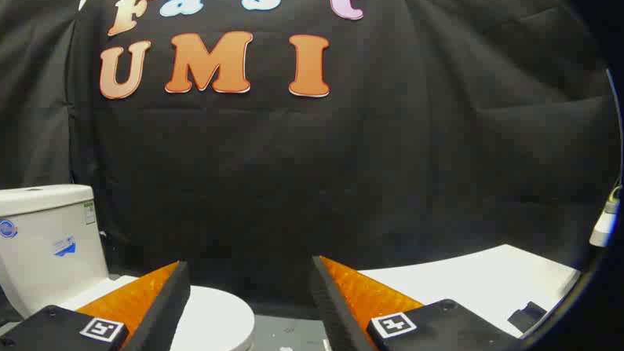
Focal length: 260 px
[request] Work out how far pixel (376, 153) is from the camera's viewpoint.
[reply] 106.8 centimetres
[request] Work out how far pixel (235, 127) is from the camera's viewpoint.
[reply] 102.5 centimetres
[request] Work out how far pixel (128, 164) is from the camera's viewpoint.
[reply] 103.3 centimetres
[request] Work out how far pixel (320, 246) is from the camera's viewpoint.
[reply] 110.5 centimetres
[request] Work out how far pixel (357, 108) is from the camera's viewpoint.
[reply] 104.8 centimetres
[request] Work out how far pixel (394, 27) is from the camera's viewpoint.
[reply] 102.5 centimetres
